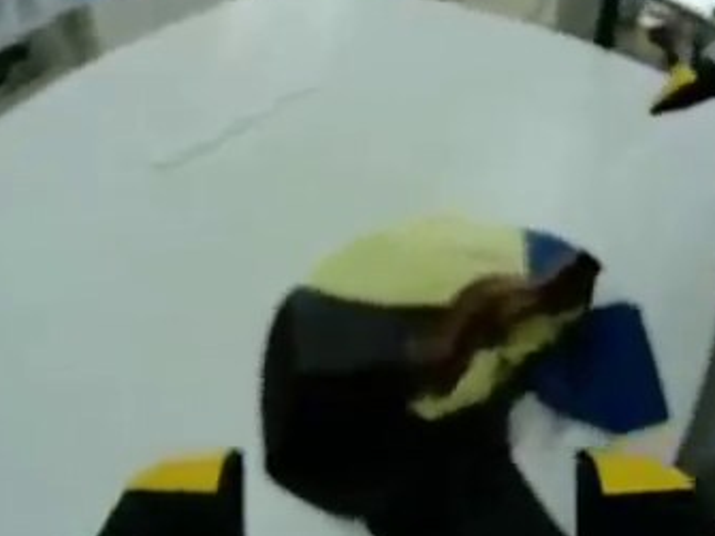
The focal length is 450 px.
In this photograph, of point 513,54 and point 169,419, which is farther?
point 513,54

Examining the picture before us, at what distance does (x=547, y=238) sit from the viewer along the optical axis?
33.6 centimetres

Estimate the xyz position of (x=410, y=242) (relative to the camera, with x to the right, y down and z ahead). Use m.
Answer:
(0.036, -0.017, 0.302)

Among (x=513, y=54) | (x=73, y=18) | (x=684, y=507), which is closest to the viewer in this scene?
(x=684, y=507)

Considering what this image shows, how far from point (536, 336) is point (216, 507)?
234mm

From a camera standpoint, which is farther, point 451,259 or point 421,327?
point 451,259

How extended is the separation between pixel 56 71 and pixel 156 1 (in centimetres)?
189.4

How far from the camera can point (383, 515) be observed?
0.782ft

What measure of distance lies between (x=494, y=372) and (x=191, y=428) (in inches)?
8.17

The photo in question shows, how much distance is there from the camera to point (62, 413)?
295mm

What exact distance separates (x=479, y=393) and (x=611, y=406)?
10.7 centimetres

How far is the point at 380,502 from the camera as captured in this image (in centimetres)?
24.2

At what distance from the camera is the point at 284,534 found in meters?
0.239

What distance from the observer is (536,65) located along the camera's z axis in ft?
2.083

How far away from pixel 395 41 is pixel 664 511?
0.777 m

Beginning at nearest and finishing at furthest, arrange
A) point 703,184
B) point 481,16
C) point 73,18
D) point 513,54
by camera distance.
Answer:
point 703,184
point 513,54
point 481,16
point 73,18

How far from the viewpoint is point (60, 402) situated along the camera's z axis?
30.2 centimetres

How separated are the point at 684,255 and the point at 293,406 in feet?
1.242

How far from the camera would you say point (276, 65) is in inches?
26.29

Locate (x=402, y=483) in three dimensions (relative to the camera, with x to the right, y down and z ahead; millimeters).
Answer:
(24, 127, 245)

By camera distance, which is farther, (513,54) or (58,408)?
(513,54)

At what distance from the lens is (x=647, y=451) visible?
24.6cm

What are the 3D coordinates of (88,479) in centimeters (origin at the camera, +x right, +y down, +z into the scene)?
(-19.9, 15.0, 26.1)
